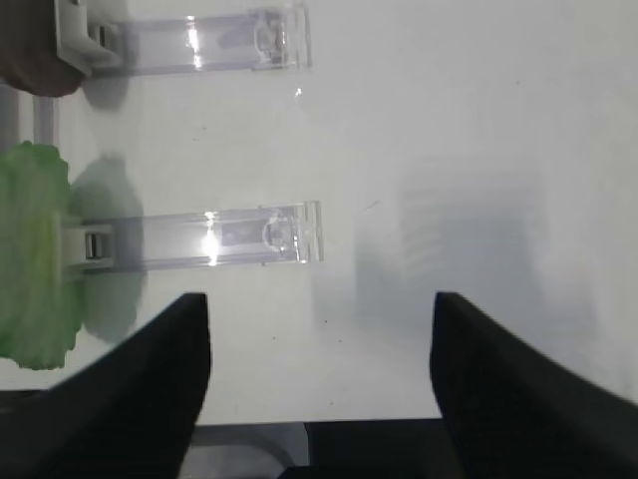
Which way must you shift to be aligned with the lettuce leaf @ column 35, row 250: left or right? Reply in plain English.
Answer: The lateral correction needed for the lettuce leaf @ column 35, row 250 is to the left.
What's the forward offset of the lettuce leaf @ column 35, row 250 from the fingertips along the tool axis, in centimetres? Reply in plain English.
Answer: The gripper's remaining advance to be level with the lettuce leaf @ column 35, row 250 is 12.1 centimetres.
